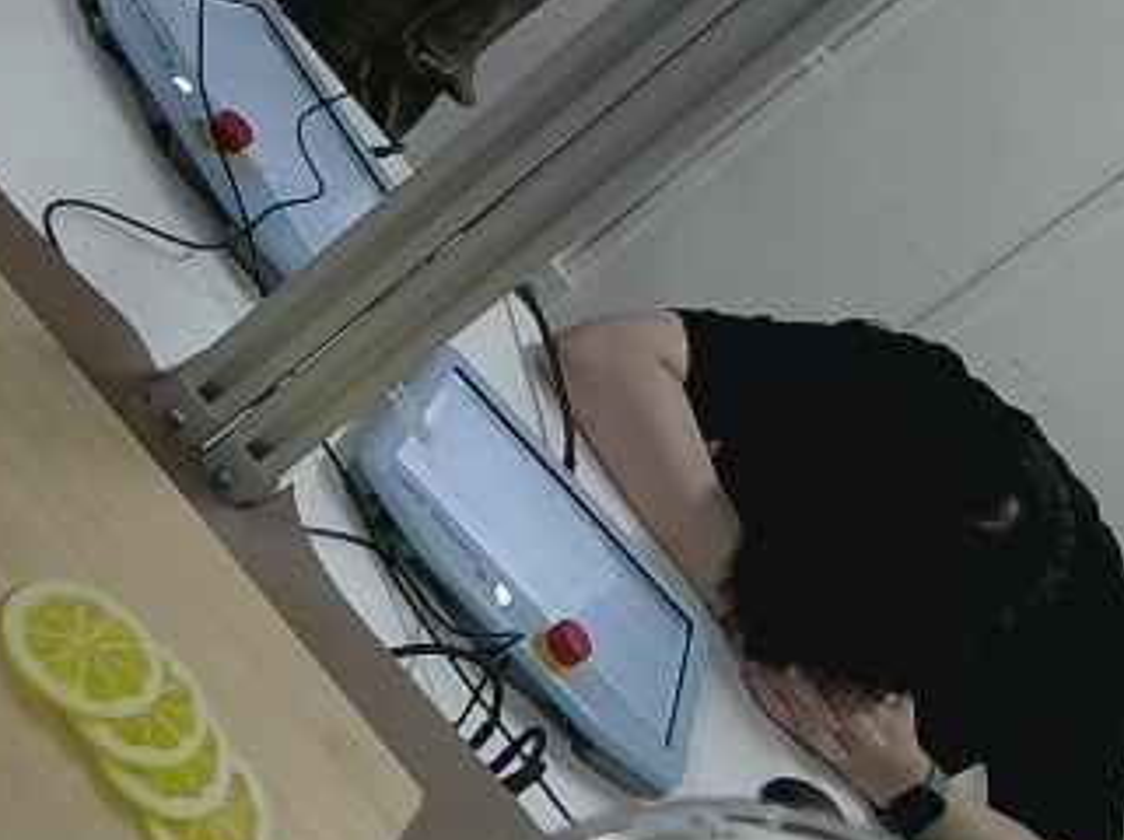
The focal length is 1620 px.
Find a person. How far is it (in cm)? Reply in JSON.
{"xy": [922, 537], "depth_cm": 127.3}
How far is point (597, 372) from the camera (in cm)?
129.7
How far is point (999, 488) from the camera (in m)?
1.28
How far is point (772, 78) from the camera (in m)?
0.60
